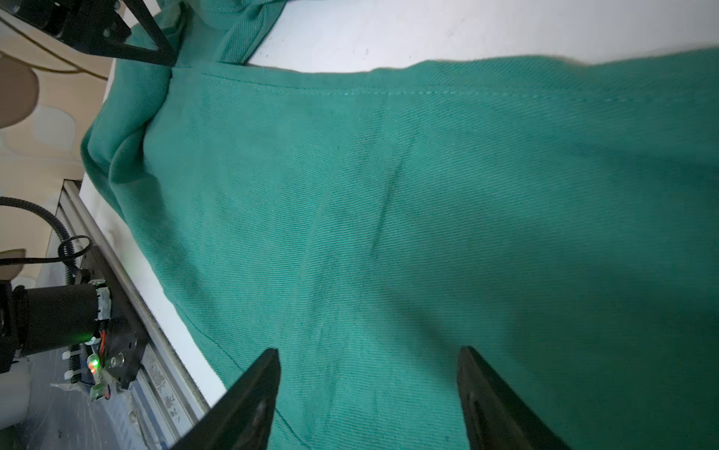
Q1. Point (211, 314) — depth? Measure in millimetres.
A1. 207 millimetres

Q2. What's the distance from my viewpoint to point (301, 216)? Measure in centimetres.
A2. 16.9 centimetres

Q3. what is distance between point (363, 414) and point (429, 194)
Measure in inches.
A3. 4.6 inches

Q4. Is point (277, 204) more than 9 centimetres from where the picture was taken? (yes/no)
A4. Yes

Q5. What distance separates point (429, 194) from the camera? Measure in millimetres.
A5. 128 millimetres

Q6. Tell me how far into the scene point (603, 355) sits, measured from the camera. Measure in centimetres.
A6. 9.4 centimetres

